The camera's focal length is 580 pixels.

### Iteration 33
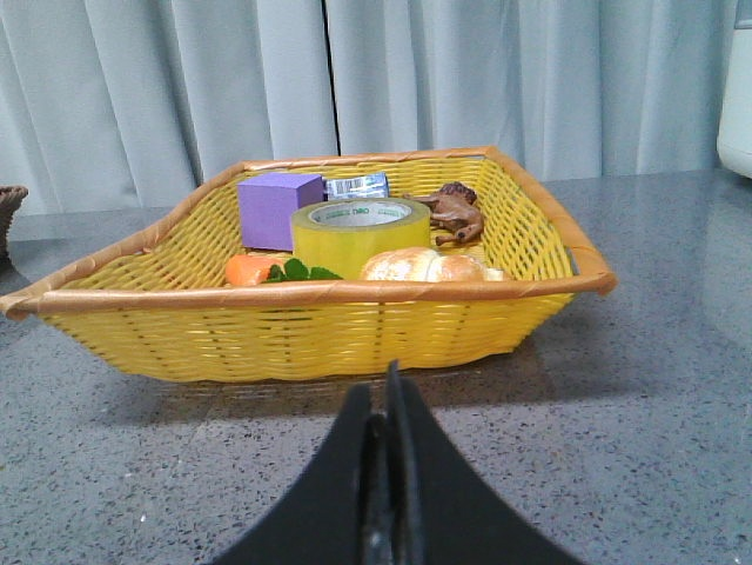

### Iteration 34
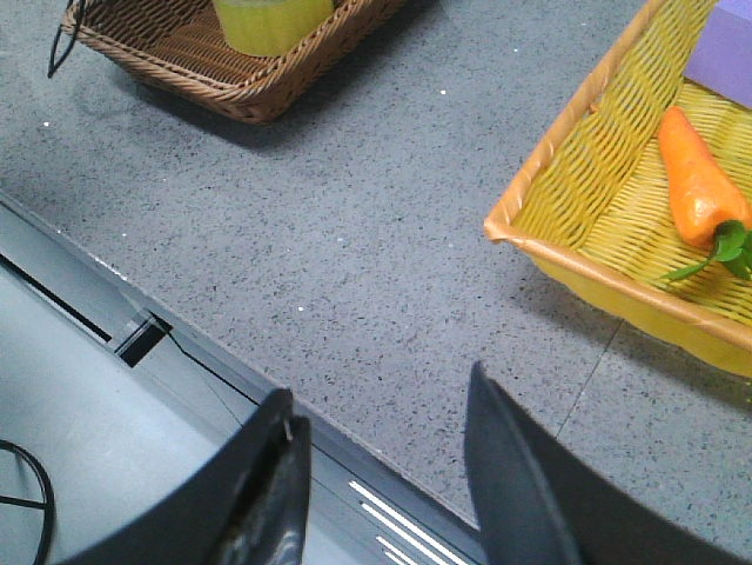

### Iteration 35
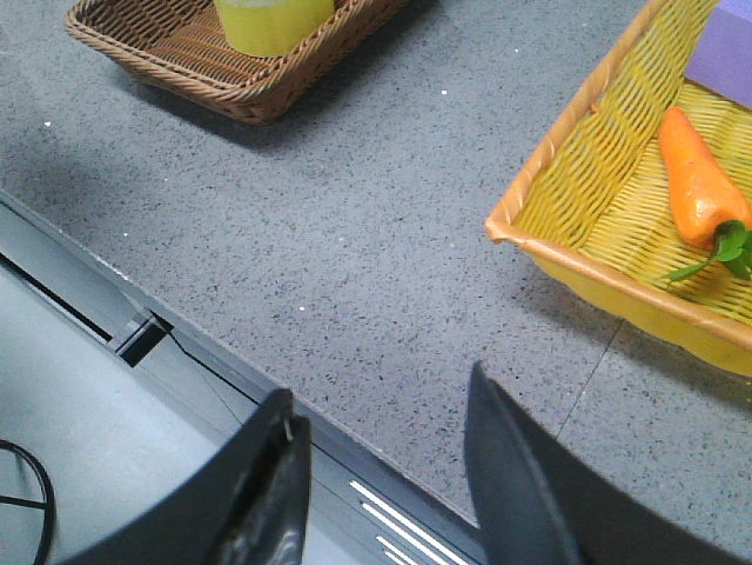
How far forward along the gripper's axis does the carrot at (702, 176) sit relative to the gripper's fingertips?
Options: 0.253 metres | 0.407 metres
0.253 metres
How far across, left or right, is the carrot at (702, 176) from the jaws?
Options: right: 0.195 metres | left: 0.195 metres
right: 0.195 metres
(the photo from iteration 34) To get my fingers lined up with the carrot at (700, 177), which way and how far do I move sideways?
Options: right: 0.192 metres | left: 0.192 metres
right: 0.192 metres
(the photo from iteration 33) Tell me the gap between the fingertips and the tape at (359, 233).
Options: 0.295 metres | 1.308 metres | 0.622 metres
0.295 metres
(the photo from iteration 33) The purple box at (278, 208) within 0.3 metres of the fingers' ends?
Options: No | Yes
No
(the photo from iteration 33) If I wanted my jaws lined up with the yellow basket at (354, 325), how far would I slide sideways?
left: 0.013 metres
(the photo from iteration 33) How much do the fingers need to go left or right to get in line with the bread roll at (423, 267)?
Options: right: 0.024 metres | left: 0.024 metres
right: 0.024 metres
